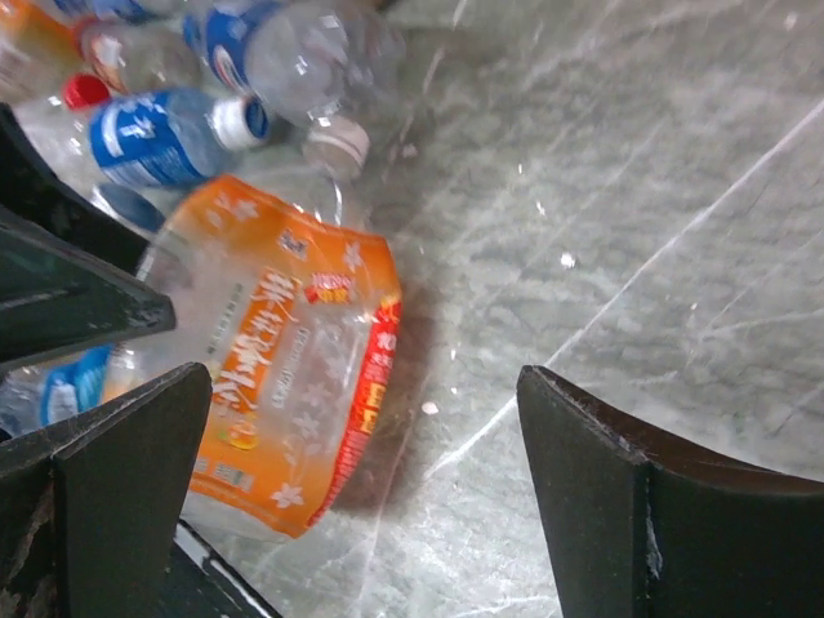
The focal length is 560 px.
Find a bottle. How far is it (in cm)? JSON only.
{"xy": [308, 52], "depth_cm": 28.5}
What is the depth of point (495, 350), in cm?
26.3
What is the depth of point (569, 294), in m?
0.25
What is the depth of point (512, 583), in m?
0.24
